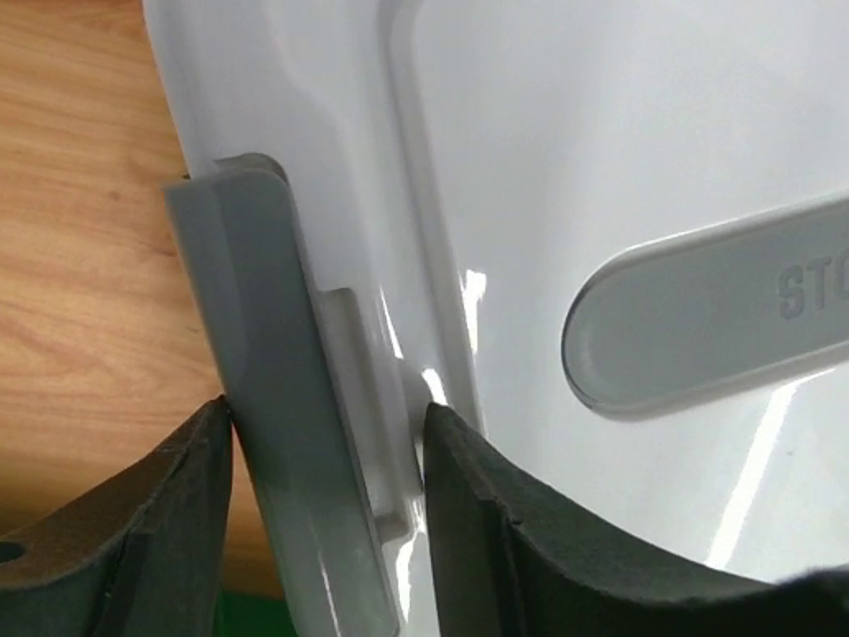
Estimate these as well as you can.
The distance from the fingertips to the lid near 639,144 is 8.1 centimetres.
